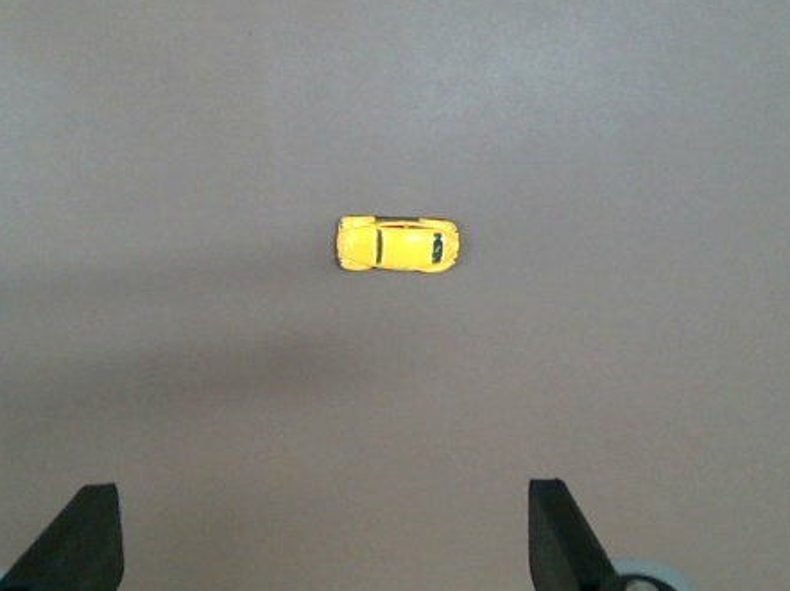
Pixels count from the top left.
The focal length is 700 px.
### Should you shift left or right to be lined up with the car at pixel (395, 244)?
It's right for the car at pixel (395, 244).

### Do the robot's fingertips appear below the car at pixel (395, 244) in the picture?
Yes.

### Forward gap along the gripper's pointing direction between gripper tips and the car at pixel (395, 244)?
Estimated 44 cm.

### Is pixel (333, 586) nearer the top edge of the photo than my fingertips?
No.

